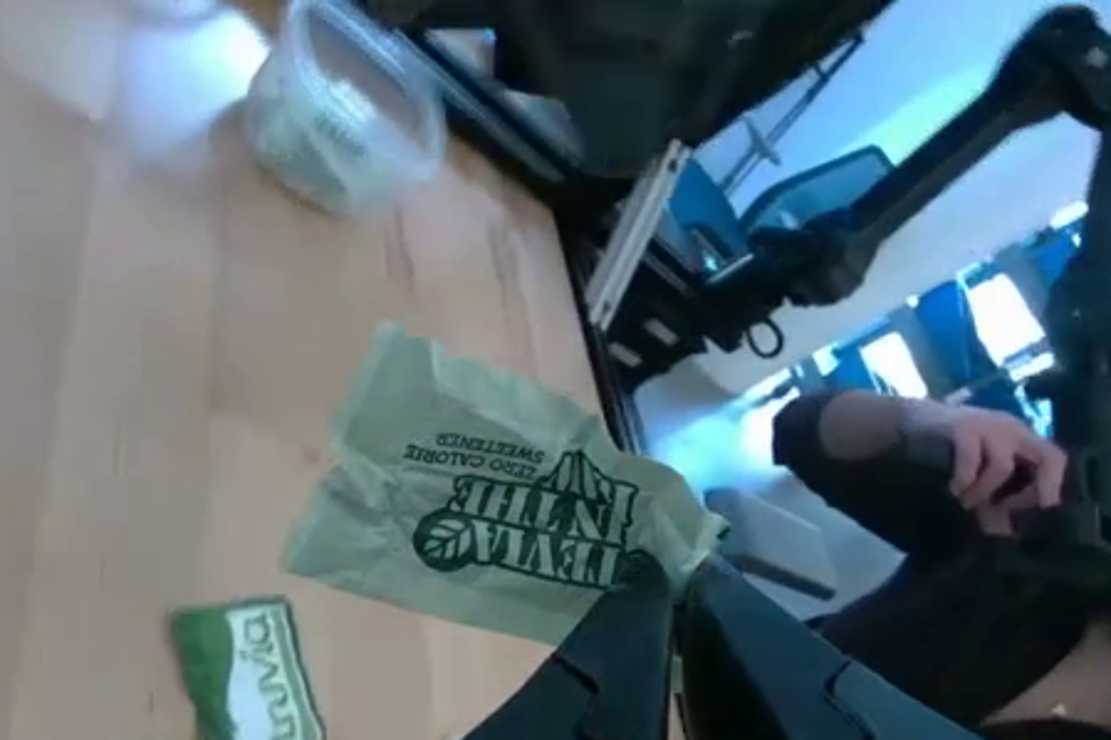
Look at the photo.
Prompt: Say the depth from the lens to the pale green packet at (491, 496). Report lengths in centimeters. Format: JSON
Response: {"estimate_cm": 11}

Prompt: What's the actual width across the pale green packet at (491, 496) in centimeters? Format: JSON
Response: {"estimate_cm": 3}

